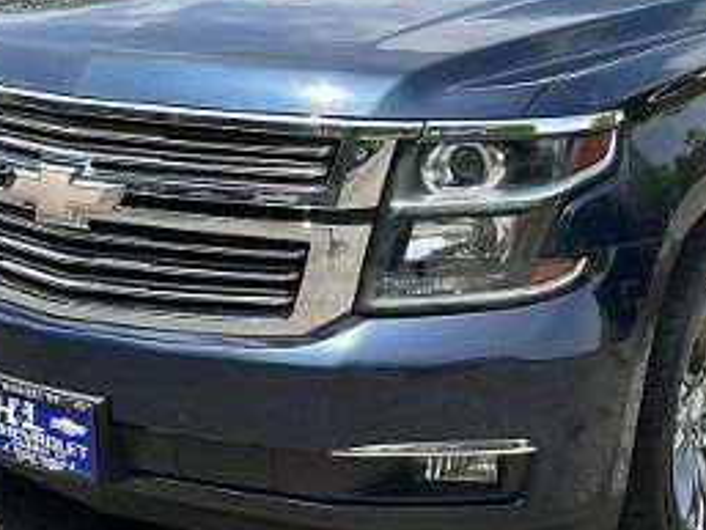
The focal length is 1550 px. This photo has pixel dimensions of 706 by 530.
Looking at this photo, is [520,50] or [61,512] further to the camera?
[61,512]

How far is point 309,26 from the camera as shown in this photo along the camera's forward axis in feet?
11.1

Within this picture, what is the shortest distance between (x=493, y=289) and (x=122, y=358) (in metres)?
0.76

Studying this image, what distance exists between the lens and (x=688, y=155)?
3346mm

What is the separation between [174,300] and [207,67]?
48cm

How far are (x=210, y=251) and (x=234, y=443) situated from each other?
38cm

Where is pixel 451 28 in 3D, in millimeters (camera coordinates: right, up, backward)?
(215, 514, -3350)

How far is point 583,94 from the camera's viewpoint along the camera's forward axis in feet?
10.2

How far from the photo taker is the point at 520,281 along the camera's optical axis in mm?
3015

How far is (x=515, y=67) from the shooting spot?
3157 mm

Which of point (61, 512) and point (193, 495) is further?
point (61, 512)

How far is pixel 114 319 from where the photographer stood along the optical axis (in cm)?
322

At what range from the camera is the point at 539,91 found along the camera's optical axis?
3.06 metres

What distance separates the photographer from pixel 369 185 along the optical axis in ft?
9.82

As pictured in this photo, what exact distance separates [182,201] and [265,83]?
29 centimetres

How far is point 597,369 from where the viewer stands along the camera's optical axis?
3.06m

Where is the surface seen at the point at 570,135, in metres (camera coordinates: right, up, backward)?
(0.43, 0.26, -3.06)

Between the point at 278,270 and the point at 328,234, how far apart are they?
0.44ft

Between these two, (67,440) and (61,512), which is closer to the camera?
(67,440)

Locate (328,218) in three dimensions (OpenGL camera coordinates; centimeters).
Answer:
(-5, 9, -302)

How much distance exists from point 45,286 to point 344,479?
0.80 m
